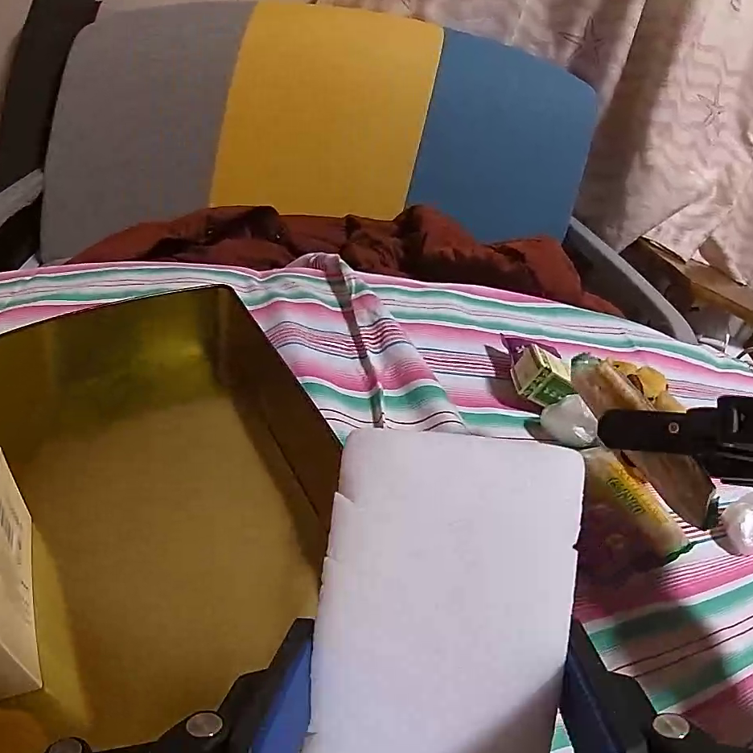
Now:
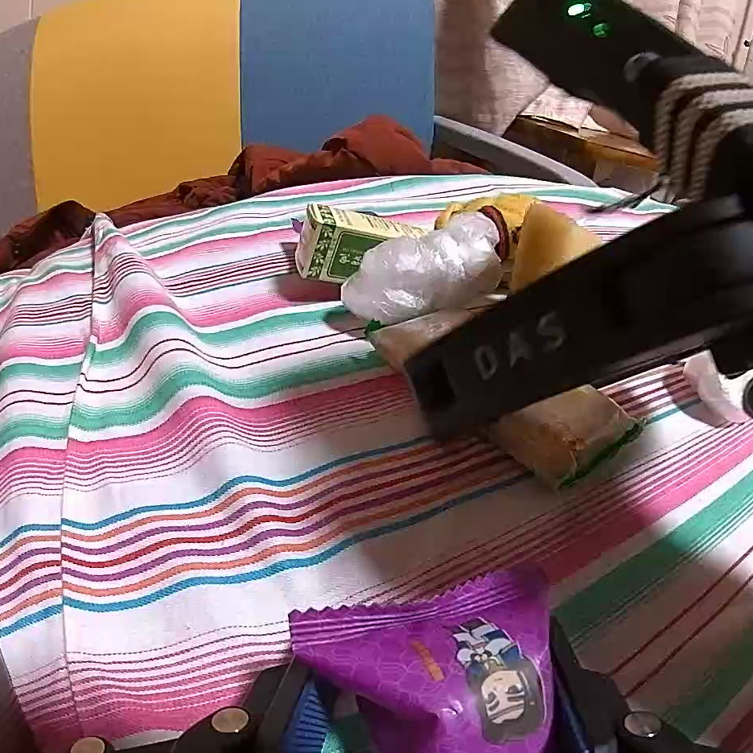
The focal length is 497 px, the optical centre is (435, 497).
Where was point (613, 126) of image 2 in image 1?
[715, 261]
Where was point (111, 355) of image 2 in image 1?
[393, 402]
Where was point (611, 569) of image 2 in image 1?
[664, 614]
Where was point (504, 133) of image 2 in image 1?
[623, 251]
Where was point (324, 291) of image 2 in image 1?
[524, 404]
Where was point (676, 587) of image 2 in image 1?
[692, 632]
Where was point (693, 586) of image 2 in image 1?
[700, 634]
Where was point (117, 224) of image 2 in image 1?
[289, 233]
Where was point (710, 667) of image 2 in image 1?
[702, 673]
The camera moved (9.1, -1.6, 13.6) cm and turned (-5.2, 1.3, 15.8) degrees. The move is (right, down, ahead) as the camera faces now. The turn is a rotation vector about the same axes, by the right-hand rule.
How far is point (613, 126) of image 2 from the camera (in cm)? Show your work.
Match in image 1: (715, 261)
Lens distortion: too large to triangulate
Depth by eye ~ 92.0 cm
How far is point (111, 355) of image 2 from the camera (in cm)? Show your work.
Match in image 1: (393, 402)
Lens distortion: too large to triangulate
Depth by eye ~ 17.8 cm
